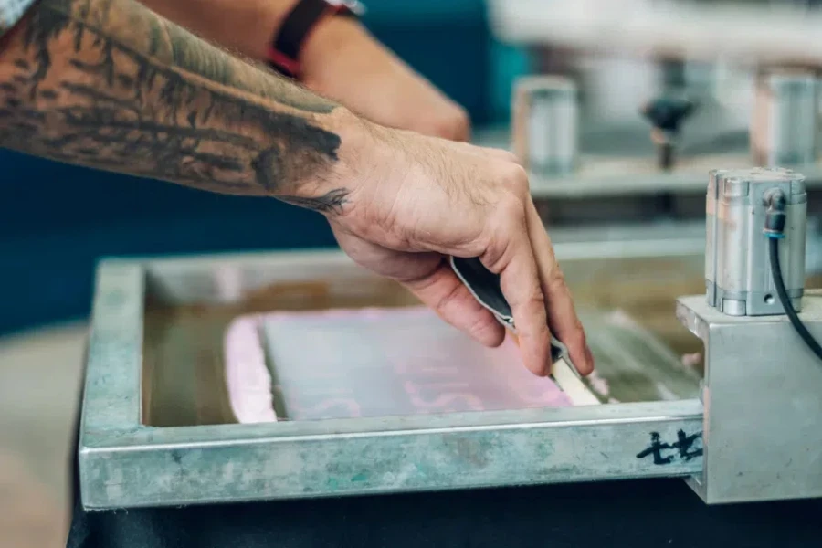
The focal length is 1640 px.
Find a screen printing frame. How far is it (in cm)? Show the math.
Position in the image: (334, 443)
Endpoints: (88, 388), (700, 452)
Size in pixels = √((700 - 88)² + (452 - 388)²) = 615 px
Physical size ≈ 31.1 cm
Distance from the camera = focal length × physical size / size in pixels = 1640 × 31.1 / 615 = 82.9 cm
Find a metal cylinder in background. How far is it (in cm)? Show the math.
Position in the image: (546, 124)
Endpoints: (542, 76), (550, 175)
Size in pixels = √((550 - 542)² + (175 - 76)²) = 99 px
Physical size ≈ 8.7 cm
Distance from the camera = focal length × physical size / size in pixels = 1640 × 8.7 / 99 = 144.1 cm
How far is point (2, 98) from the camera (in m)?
0.811
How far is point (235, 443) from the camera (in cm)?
81.2
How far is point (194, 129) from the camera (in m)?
0.863
